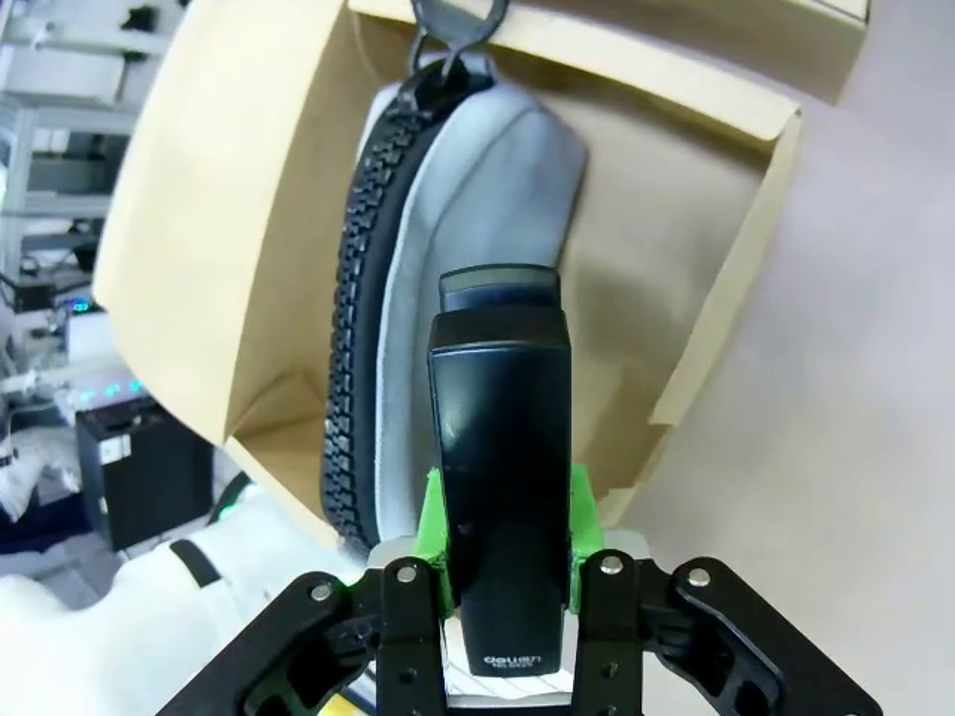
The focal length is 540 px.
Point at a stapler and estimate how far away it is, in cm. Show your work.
Location: (500, 433)
Edge pixels: (440, 470), (569, 470)
Size in the image = 569 - 440 = 129 px
True size: about 2.6 cm
Distance = focal length * true size / size in the image = 540 * 2.6 / 129 = 10.9 cm
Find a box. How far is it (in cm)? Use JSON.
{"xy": [716, 343], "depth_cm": 16.2}
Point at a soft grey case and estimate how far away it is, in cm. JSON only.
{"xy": [478, 224], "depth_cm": 19.9}
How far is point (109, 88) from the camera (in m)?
2.013
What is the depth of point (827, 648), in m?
0.216
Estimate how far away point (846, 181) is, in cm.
18.6
